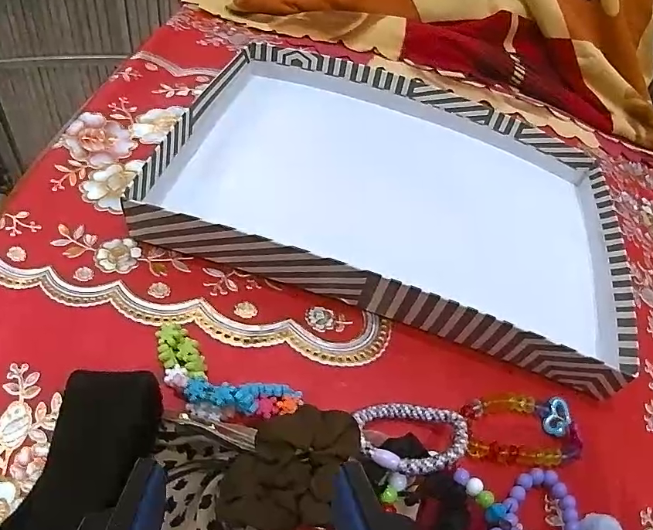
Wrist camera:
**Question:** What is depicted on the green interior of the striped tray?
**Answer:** The interior is plain white, not green.

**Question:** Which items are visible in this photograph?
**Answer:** A striped tray, beaded bracelets, a brown scrunchie, a black band, leopard-print fabric, a red floral cloth and a patterned blanket are visible.

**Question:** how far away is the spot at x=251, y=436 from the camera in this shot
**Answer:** 0.199 m

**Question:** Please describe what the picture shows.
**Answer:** An empty striped tray with a white interior rests on a red floral cloth, with several beaded bracelets and fabric hair accessories gathered in front of it.

